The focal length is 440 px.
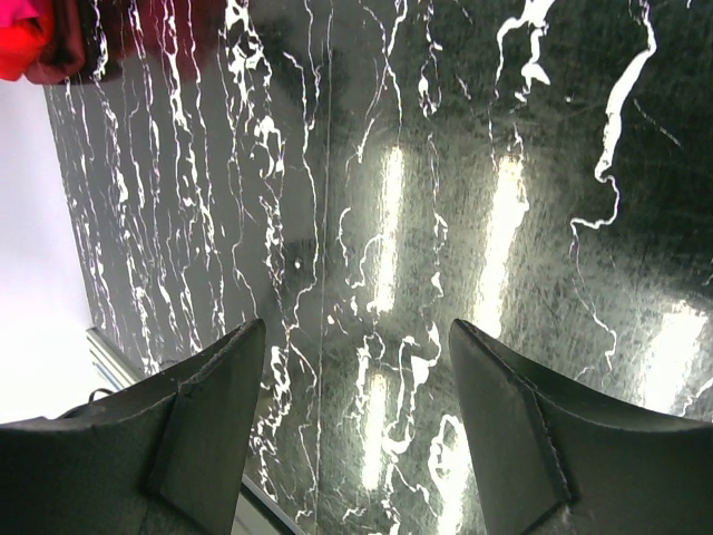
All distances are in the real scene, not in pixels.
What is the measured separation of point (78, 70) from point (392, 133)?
462mm

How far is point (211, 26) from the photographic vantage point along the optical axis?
12.92 inches

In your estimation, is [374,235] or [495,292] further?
[374,235]

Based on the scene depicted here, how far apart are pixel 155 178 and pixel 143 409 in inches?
17.29

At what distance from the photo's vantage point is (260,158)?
32.9cm

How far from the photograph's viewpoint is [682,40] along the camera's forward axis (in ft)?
0.498

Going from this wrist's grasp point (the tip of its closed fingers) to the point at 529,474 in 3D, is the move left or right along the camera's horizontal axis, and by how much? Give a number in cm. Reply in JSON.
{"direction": "right", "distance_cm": 3.4}

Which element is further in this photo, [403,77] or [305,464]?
[305,464]

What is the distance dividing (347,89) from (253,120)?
0.320 ft

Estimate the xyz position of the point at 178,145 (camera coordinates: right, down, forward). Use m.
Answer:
(-0.171, -0.119, 0.407)

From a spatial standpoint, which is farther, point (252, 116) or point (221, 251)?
point (221, 251)

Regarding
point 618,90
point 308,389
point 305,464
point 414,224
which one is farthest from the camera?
point 305,464

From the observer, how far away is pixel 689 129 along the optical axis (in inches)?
6.18

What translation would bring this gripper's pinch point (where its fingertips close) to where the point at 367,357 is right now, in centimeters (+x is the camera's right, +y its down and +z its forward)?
(0.6, 4.0, 15.8)

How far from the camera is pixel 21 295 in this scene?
2.370ft

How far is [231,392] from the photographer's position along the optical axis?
0.112 meters

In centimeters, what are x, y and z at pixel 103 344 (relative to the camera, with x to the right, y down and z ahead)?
(-46.1, 13.0, 77.3)

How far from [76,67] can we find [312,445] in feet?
1.624

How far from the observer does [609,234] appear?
18.3 centimetres

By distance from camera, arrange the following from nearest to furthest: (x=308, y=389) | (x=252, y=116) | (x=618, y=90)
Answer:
(x=618, y=90), (x=252, y=116), (x=308, y=389)

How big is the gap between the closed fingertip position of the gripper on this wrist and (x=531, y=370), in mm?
65

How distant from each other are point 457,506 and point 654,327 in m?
0.179

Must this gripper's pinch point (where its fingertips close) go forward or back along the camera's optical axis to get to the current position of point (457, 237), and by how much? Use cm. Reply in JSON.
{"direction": "forward", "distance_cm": 8.4}

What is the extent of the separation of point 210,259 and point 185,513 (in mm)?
364

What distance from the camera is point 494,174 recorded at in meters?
0.210

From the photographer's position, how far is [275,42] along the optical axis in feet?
0.938

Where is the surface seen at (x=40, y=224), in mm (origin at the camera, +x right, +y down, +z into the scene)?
(-525, -78, 706)
